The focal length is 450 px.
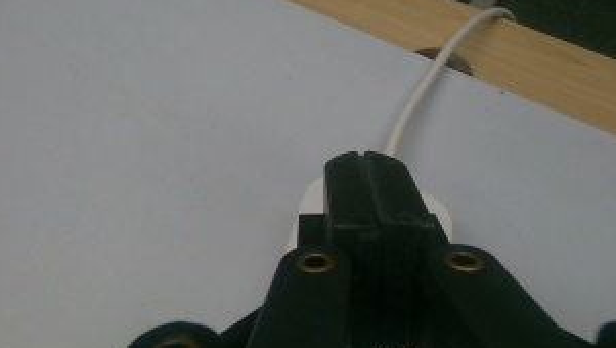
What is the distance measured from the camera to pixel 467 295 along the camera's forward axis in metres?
0.063

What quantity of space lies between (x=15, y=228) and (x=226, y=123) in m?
0.119

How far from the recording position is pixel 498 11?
329 millimetres

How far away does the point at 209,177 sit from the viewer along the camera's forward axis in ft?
0.785

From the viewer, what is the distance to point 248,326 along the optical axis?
0.229 ft

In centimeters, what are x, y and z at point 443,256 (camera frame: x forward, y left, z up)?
(7.2, -2.2, -1.3)

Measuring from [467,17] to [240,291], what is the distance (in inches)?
10.53

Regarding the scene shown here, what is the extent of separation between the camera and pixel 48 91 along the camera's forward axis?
10.66 inches

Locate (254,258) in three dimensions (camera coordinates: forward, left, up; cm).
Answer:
(21.5, 2.5, -4.1)

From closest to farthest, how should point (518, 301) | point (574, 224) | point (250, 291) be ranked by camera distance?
point (518, 301) → point (250, 291) → point (574, 224)

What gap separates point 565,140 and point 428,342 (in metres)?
0.229

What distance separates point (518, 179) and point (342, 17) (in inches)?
6.63

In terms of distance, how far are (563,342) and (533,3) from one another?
1.538 metres

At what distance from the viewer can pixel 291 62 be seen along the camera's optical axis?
0.287 m

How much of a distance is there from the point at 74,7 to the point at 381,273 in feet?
1.070

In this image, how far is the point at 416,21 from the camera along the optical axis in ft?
1.073

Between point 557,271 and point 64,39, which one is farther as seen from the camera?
point 64,39

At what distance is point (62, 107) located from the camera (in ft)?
0.865

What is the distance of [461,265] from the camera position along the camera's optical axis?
0.072m

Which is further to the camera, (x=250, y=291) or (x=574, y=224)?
(x=574, y=224)

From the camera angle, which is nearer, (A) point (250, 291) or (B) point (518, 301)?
(B) point (518, 301)

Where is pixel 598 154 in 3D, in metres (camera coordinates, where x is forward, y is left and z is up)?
(0.251, -0.166, 0.011)

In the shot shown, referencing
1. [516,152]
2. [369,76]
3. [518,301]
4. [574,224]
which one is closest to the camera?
[518,301]
